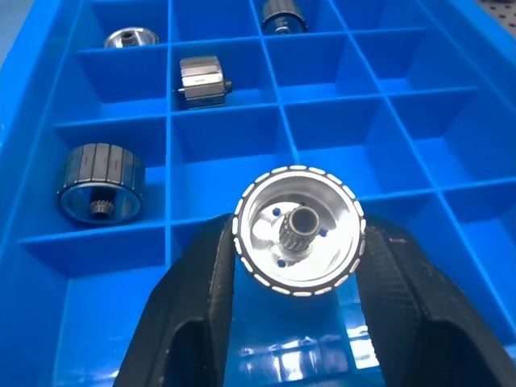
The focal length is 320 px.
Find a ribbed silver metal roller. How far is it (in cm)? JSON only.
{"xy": [102, 177], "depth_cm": 12.3}
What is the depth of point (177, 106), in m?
0.165
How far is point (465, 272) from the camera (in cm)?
10.9
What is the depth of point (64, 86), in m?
0.146
